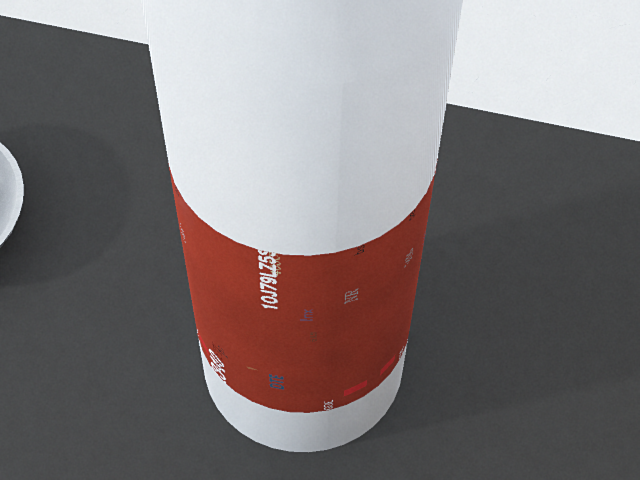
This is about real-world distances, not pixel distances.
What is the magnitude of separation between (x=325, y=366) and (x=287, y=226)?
93 mm

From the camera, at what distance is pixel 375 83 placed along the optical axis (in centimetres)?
28.0

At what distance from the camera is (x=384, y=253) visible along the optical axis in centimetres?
35.5

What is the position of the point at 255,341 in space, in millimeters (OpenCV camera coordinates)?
(-23, 36, 393)

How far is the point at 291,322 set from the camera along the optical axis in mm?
375

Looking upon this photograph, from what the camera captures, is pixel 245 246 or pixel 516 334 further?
pixel 516 334

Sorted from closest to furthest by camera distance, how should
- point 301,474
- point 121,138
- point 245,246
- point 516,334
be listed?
point 245,246
point 301,474
point 516,334
point 121,138

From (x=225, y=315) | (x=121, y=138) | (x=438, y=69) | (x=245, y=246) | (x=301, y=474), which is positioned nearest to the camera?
(x=438, y=69)

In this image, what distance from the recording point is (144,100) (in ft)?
1.881

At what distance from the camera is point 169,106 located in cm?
31.3

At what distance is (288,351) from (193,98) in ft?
0.415

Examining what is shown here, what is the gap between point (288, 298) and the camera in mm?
362

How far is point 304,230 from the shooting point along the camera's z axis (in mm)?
328

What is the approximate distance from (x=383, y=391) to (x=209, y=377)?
7.2cm

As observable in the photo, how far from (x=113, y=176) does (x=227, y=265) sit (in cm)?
20.6

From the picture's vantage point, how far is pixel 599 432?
0.476 metres

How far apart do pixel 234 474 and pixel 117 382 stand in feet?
0.221

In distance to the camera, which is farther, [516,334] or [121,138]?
[121,138]

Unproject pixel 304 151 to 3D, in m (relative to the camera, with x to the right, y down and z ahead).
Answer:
(-0.004, -0.024, 0.297)

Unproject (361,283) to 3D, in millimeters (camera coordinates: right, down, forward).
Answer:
(13, 14, 362)

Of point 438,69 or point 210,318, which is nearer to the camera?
point 438,69

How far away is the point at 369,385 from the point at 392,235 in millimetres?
104

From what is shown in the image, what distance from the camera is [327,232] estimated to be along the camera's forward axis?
0.330 m
